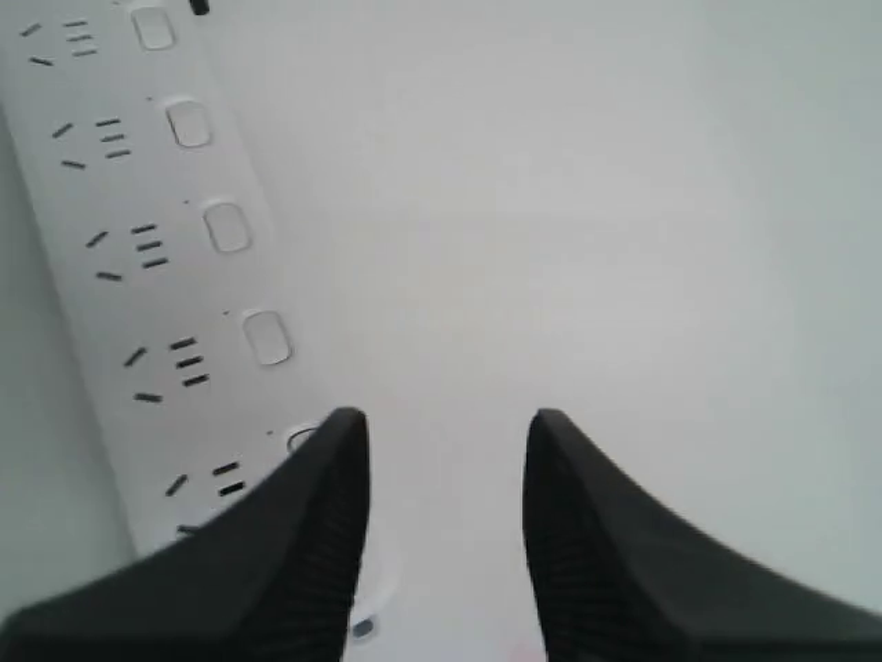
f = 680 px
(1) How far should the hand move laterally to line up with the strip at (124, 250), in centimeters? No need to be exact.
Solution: Best guess: 10 centimeters left.
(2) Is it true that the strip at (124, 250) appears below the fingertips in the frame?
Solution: No.
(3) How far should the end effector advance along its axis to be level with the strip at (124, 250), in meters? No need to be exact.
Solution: Approximately 0.12 meters.
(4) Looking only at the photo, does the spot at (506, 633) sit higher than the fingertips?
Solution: No.
